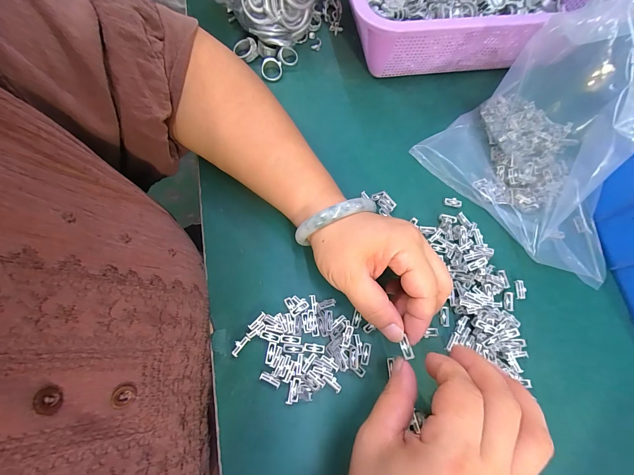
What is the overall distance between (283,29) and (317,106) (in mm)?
93

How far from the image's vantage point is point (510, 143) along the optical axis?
0.961 feet

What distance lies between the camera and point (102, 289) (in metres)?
0.171

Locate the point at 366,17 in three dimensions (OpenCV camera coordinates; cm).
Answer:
(4.3, -19.5, 25.6)

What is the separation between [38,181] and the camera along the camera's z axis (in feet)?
0.514

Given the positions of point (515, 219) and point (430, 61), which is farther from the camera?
point (430, 61)

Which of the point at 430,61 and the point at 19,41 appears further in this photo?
the point at 430,61

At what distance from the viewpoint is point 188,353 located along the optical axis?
210mm

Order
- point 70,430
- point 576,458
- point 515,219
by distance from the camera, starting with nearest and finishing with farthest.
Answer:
point 70,430
point 576,458
point 515,219

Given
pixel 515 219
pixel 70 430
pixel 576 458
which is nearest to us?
pixel 70 430

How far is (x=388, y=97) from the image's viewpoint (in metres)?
0.333

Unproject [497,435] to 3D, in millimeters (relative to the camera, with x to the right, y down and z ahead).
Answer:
(89, 97, 142)

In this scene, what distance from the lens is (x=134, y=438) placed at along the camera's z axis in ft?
0.561

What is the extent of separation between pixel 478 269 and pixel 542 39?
0.232 meters

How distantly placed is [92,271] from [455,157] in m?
0.320

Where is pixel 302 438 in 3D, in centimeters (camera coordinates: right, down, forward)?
(-1.1, 14.8, 21.3)

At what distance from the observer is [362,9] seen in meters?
0.258

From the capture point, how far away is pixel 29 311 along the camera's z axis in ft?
0.474

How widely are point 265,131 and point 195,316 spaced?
0.505 feet

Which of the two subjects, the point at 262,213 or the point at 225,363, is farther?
the point at 262,213

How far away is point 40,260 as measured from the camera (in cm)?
15.0

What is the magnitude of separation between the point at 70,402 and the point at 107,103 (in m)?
0.182

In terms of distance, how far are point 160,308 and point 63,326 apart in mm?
51
